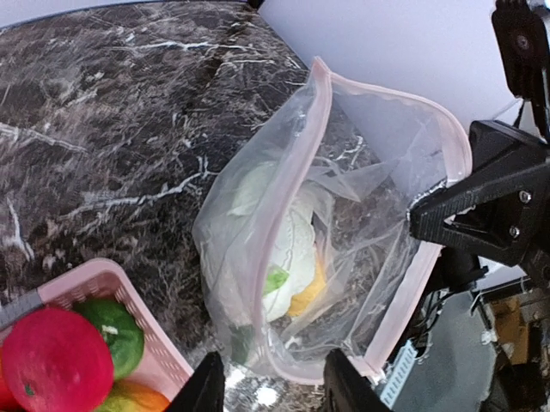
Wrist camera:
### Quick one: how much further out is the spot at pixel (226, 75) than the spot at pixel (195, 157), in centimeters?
9.6 centimetres

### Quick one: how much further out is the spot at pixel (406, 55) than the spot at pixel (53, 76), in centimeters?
23.9 centimetres

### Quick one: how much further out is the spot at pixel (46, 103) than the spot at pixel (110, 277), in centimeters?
8.1 centimetres

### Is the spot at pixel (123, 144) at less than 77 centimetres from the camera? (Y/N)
Y

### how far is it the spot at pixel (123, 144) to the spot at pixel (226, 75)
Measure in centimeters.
23.1 centimetres

